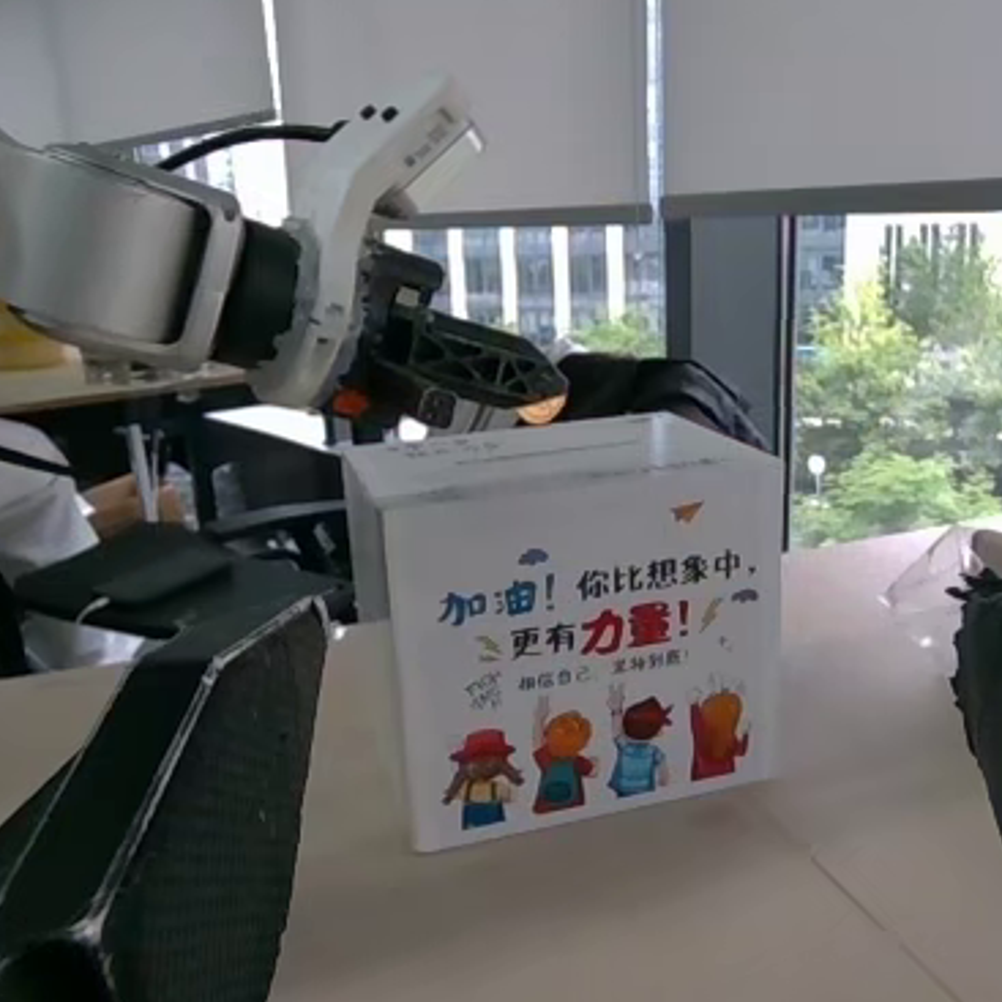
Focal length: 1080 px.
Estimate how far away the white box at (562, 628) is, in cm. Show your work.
Physical size: about 14.8 cm
Endpoints: (394, 649), (776, 602)
Apparent size = sqrt((776 - 394)^2 + (649 - 602)^2) = 385 px
Distance = focal length * physical size / apparent size = 1080 * 14.8 / 385 = 41.5 cm
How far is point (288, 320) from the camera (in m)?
0.363
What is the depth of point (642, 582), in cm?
39.9
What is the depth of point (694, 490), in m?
0.389
